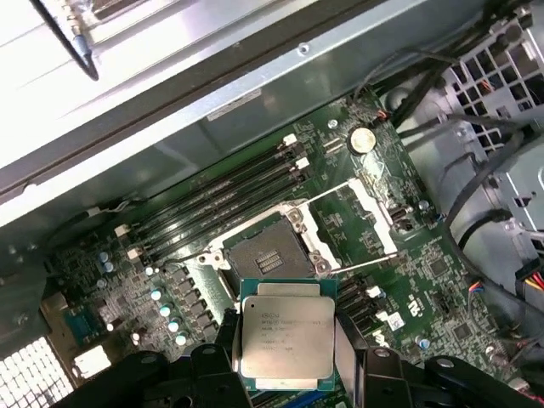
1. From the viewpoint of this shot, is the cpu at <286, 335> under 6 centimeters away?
No
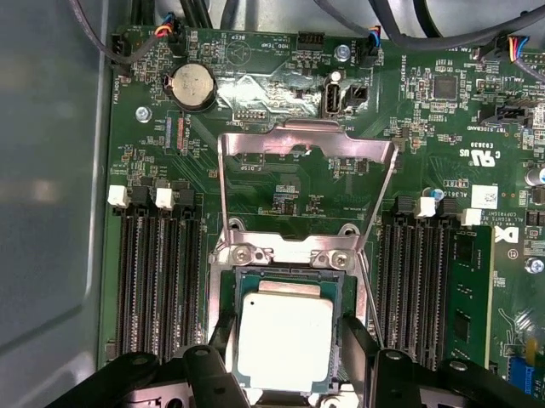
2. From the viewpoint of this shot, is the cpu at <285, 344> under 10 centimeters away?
No
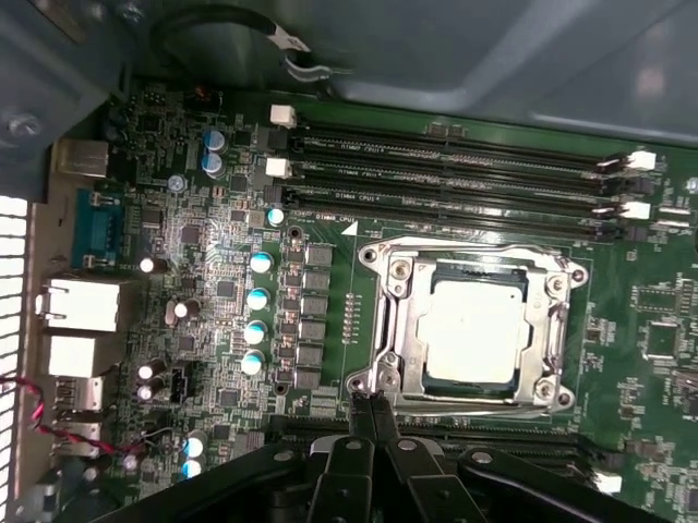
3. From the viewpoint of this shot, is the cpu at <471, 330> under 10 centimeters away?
No
